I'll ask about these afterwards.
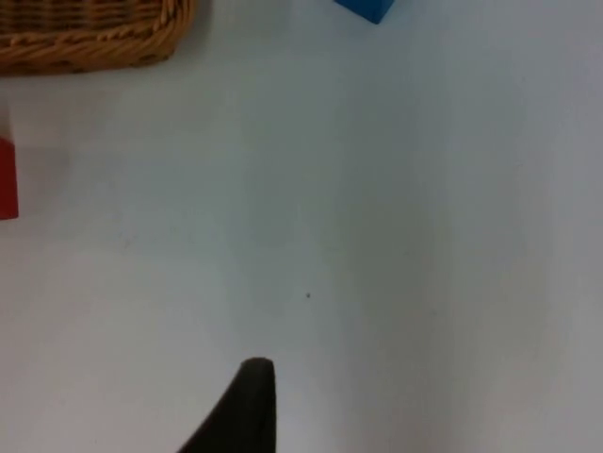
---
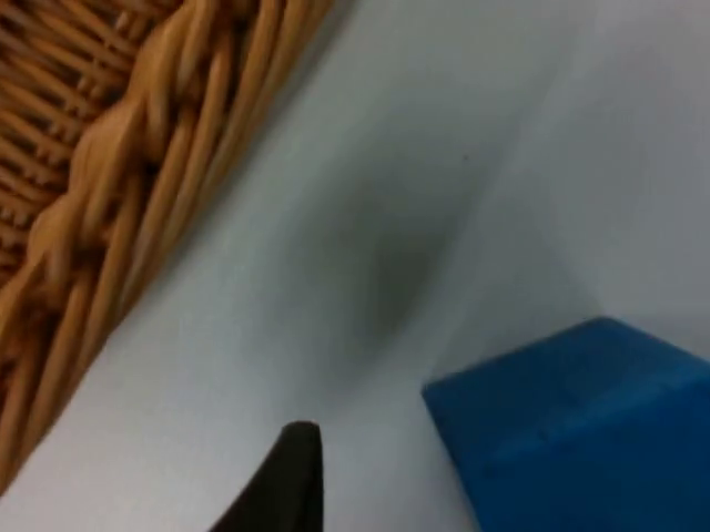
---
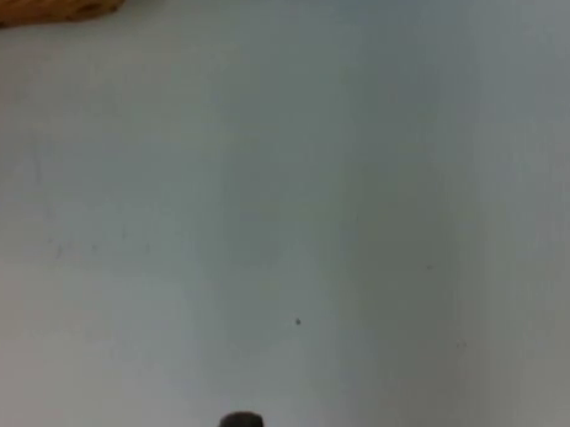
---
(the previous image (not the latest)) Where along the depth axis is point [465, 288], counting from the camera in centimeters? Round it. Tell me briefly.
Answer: Its depth is about 17cm.
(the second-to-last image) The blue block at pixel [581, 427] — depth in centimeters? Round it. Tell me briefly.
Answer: Approximately 12cm.
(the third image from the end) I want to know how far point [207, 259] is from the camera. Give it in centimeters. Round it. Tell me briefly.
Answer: Somewhere near 34cm.
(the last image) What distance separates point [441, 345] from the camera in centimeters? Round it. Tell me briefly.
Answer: It's about 33cm away.
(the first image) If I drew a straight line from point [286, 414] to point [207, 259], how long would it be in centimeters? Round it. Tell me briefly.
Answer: Roughly 10cm.
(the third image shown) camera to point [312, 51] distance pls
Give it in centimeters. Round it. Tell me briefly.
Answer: Estimated at 36cm.
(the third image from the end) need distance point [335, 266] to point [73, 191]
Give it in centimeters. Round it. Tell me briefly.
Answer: Roughly 17cm in a straight line.
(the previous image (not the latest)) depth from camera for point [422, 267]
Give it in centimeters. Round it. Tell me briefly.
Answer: Looks like 17cm.
